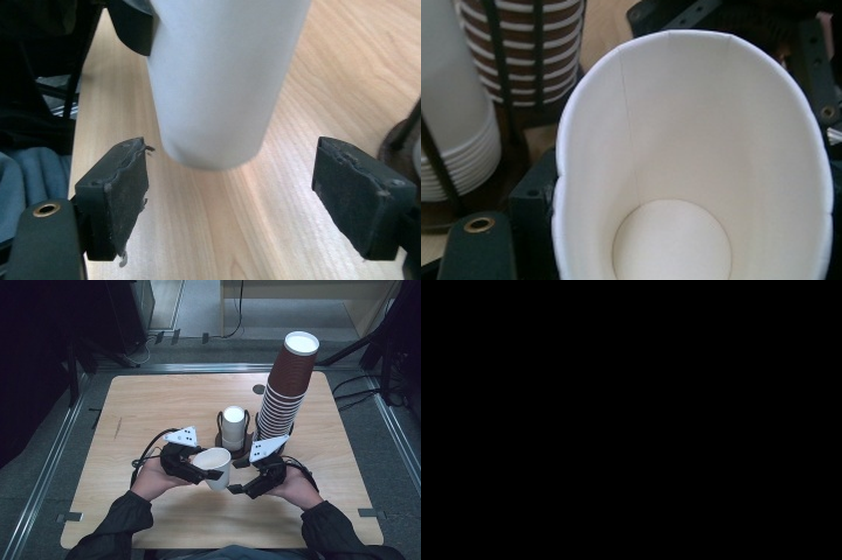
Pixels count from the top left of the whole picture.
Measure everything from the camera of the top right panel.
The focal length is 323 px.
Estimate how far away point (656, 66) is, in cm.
8.9
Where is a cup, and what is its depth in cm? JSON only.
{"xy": [692, 165], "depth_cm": 11.9}
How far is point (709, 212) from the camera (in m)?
0.13
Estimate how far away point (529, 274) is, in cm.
7.5
